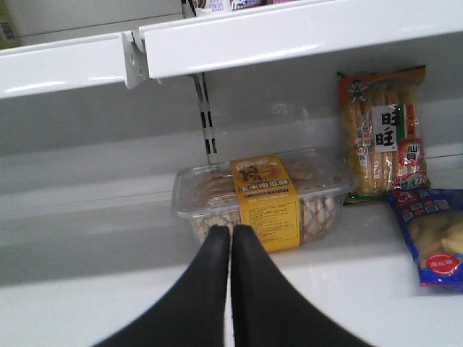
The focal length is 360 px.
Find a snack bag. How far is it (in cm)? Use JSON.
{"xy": [383, 133], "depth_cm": 54.0}
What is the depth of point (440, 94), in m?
0.586
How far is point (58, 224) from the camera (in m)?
0.641
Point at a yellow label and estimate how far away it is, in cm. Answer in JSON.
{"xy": [264, 199], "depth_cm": 43.1}
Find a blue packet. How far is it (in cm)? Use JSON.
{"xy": [433, 239], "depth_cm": 40.5}
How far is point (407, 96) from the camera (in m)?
0.536
